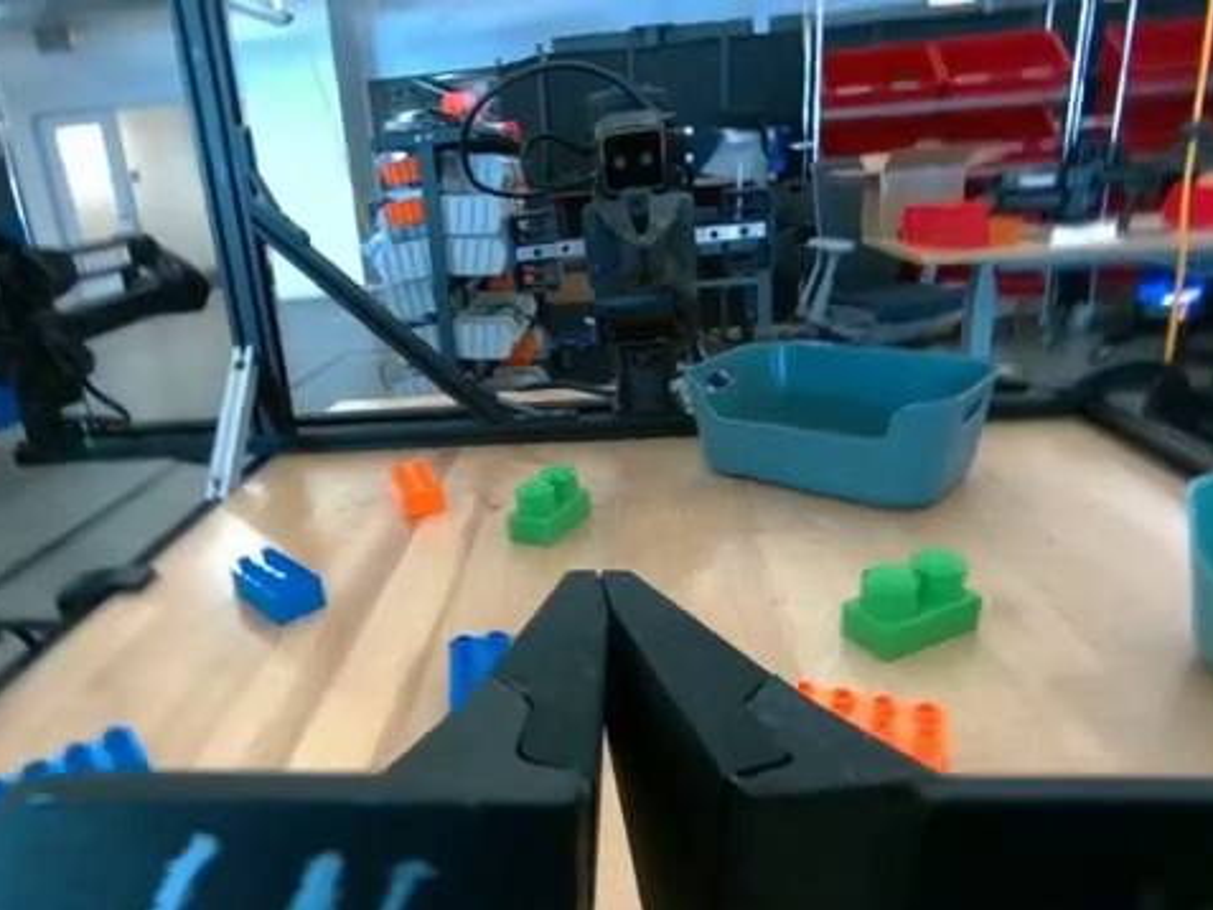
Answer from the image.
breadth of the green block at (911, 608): 0.041 metres
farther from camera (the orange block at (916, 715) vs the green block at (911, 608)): the green block
